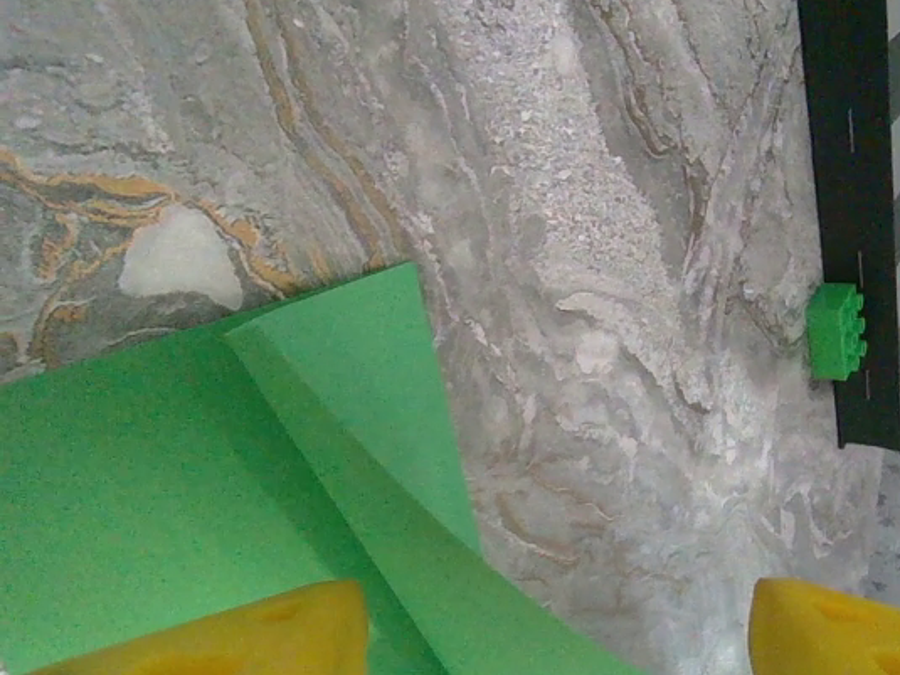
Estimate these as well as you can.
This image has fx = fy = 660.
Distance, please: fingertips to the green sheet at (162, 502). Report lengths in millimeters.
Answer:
76 mm
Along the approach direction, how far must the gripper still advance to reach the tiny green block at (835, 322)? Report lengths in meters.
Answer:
0.280 m
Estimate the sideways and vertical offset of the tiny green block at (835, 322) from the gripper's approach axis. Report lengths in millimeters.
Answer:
right by 159 mm, down by 64 mm
